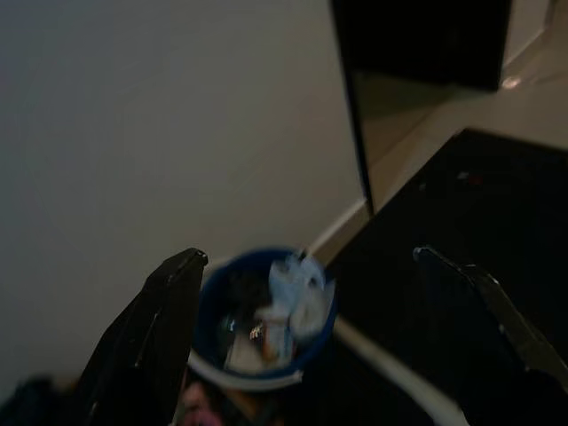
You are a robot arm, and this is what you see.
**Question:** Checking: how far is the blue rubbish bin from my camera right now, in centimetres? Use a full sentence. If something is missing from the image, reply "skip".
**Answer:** The camera is separated from the blue rubbish bin by 73.6 cm.

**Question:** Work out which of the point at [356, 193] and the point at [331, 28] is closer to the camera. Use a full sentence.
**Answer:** Between the point at [356, 193] and the point at [331, 28], the one closer to the camera is the point at [331, 28].

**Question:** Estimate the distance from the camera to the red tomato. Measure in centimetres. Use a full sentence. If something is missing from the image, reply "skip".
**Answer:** skip

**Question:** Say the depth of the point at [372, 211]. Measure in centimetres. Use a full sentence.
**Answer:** The camera is separated from the point at [372, 211] by 113.7 cm.

